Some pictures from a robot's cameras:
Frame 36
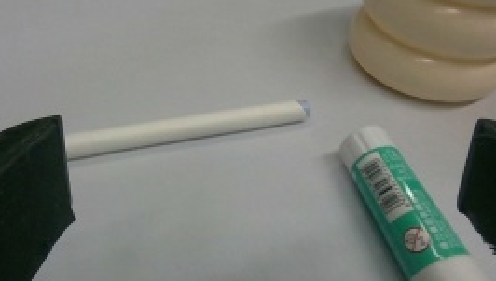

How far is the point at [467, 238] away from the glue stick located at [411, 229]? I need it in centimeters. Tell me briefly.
About 4.2 cm apart.

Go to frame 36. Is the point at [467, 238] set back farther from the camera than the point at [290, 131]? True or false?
false

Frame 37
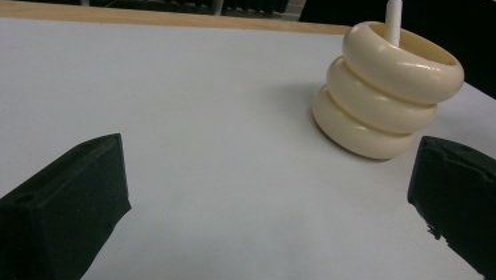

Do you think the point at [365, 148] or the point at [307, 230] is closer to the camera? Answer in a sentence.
It's the point at [307, 230].

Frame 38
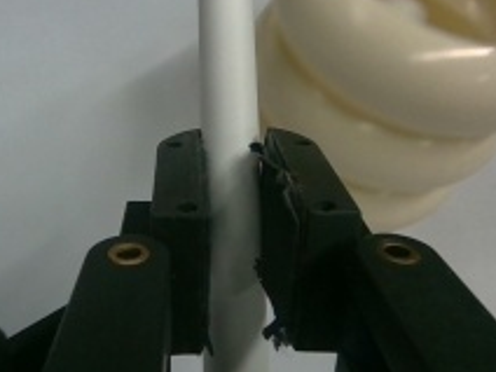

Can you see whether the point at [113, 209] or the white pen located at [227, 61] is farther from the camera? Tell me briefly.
The point at [113, 209], by depth.

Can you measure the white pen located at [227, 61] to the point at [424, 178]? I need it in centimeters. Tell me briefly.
Roughly 11.4 cm.

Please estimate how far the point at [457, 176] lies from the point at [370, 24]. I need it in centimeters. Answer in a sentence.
I get 7.1 cm.

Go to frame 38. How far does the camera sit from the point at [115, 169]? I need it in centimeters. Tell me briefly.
Estimated at 21.1 cm.

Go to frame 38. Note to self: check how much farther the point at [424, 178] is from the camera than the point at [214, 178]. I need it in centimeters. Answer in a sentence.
The point at [424, 178] sits 9.4 cm further back.

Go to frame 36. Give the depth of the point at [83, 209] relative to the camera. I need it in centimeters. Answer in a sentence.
The point at [83, 209] sits about 18.4 cm away.

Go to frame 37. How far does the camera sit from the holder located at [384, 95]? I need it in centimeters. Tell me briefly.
Around 23.6 cm.

